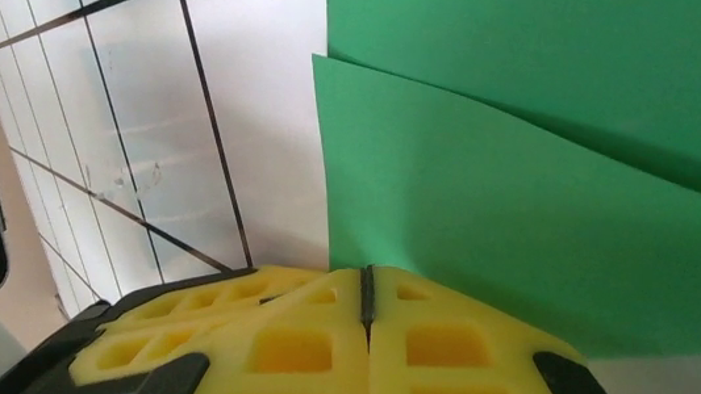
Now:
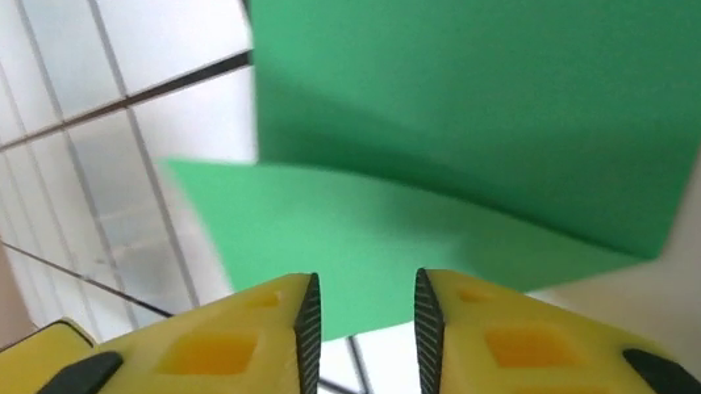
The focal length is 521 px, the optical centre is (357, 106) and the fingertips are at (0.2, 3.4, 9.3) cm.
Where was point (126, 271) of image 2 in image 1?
[148, 195]
